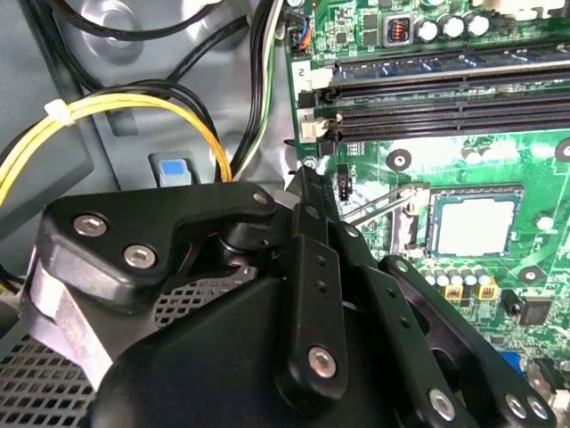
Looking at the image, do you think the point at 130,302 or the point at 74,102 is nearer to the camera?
the point at 130,302

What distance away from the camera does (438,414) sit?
63 millimetres

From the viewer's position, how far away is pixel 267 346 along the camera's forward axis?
69 mm

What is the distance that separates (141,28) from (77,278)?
140mm

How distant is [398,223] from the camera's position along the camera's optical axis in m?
0.188

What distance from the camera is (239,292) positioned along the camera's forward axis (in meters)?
0.080

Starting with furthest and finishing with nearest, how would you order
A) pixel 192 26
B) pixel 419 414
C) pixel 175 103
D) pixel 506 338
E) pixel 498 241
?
pixel 506 338 > pixel 498 241 > pixel 192 26 > pixel 175 103 > pixel 419 414

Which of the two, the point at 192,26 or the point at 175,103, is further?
the point at 192,26

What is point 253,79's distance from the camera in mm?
157

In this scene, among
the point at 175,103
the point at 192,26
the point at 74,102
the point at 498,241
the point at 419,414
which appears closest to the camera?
the point at 419,414

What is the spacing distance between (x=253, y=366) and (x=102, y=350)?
2.7 centimetres

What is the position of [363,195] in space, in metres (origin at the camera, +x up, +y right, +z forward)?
(0.009, 0.041, 0.183)

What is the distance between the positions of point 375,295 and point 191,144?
136 millimetres

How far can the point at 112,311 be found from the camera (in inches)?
2.68

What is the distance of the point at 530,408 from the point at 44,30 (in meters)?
0.225

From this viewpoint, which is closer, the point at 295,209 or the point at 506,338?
the point at 295,209

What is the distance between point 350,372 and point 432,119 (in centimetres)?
12.2

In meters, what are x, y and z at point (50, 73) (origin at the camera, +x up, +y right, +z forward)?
(0.064, -0.107, 0.160)

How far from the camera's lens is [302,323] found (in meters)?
0.069

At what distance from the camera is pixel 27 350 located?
0.113m

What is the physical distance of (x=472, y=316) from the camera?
0.719 feet

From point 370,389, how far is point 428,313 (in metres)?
0.043

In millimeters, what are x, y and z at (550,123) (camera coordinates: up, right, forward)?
(38, 114, 149)
